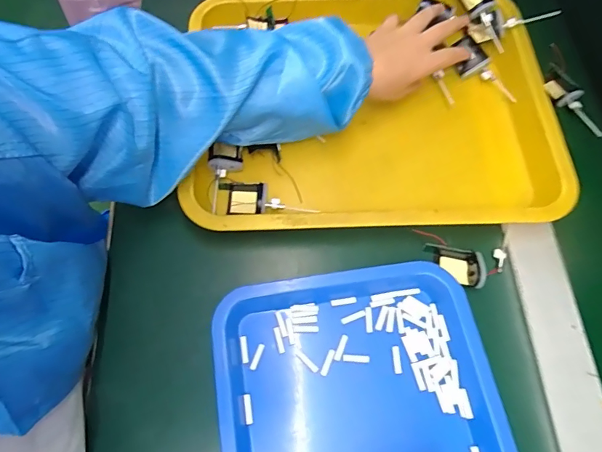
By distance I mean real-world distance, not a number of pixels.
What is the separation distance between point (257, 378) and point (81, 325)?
0.153 m

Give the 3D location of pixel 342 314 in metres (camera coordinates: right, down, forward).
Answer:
(0.037, 0.081, 0.386)

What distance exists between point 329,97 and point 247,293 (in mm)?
192

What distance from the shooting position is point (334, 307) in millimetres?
388

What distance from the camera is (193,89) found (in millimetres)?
325

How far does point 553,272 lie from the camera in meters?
0.420

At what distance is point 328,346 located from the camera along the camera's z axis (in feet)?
1.228

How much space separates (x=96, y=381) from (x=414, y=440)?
0.908ft

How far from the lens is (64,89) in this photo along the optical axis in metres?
0.227

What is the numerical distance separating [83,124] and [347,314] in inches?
10.65

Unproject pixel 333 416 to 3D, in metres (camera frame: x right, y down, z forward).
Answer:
(0.026, 0.162, 0.361)

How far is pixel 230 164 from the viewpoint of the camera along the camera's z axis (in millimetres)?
420

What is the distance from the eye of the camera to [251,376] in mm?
364

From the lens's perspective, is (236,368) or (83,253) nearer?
(83,253)

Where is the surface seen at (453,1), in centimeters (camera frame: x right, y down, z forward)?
(18.3, -27.3, 49.7)

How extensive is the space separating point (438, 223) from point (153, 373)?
0.293m

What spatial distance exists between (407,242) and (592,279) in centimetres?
27.9

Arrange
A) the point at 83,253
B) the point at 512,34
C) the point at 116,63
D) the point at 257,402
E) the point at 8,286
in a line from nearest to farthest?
the point at 8,286 → the point at 116,63 → the point at 83,253 → the point at 257,402 → the point at 512,34

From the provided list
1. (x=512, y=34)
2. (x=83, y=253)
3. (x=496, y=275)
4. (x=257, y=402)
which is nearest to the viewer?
(x=83, y=253)

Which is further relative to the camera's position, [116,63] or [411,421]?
[411,421]

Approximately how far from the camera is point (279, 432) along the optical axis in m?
0.353

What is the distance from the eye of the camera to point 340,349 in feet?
1.229

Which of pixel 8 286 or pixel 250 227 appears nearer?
pixel 8 286
